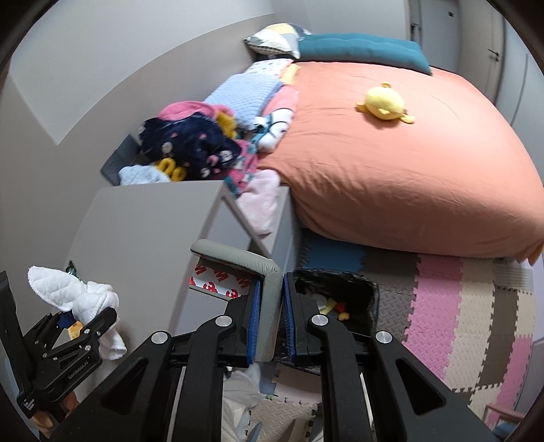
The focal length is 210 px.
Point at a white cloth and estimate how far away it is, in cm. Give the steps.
Pixel: (257, 203)
Opposite edges: (239, 196), (277, 205)
Apparent size = sqrt((277 - 239)^2 + (205 - 196)^2) = 39 px
Actual size: about 12.3 cm
Depth = focal length * actual size / apparent size = 210 * 12.3 / 39 = 66.2 cm
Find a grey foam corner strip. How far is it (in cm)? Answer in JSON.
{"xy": [255, 264], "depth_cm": 11.2}
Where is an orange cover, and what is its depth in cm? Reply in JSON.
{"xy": [416, 172], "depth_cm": 58.3}
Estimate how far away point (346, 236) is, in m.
0.869
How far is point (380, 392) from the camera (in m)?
0.046
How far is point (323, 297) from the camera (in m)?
0.879
